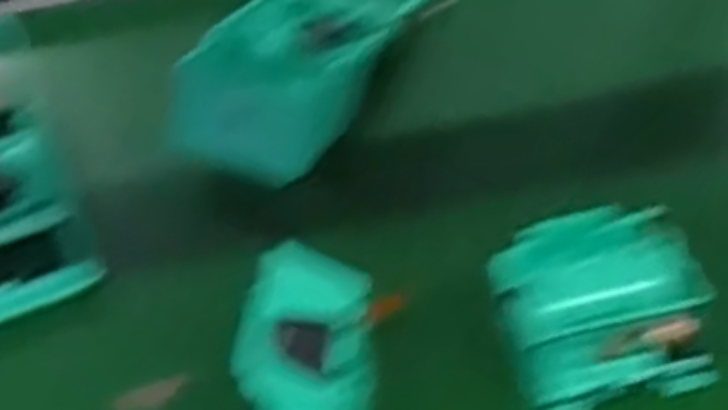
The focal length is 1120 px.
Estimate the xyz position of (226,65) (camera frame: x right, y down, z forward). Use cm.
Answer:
(-7.4, -7.5, 59.9)

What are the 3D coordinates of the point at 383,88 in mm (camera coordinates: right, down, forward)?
(11, -67, 648)

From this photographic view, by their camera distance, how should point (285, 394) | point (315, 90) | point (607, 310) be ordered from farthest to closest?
point (315, 90) → point (607, 310) → point (285, 394)

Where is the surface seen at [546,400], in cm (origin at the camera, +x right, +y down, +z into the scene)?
(7.9, 8.4, 49.1)

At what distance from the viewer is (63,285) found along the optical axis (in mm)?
547

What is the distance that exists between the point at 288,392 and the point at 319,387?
0.012m

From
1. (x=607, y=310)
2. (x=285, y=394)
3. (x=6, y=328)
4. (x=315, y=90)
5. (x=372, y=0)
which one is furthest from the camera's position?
(x=372, y=0)

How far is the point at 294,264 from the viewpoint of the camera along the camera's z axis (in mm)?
465

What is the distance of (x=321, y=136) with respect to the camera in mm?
593

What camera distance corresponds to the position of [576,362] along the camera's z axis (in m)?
0.486

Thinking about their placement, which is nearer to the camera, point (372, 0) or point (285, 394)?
point (285, 394)

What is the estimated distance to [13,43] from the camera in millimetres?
653

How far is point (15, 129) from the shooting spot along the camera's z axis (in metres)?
0.613

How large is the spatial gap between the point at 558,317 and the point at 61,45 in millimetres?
351

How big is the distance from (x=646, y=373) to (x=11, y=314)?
0.982 feet

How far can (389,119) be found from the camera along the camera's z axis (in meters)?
0.633

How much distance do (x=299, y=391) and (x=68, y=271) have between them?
17.2 centimetres

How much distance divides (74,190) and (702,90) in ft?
1.134

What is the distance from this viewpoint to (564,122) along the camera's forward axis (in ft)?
2.045

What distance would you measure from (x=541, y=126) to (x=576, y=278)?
148 millimetres

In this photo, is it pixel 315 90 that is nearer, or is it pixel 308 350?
pixel 308 350

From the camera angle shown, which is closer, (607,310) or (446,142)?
(607,310)

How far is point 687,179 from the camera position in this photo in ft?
1.914
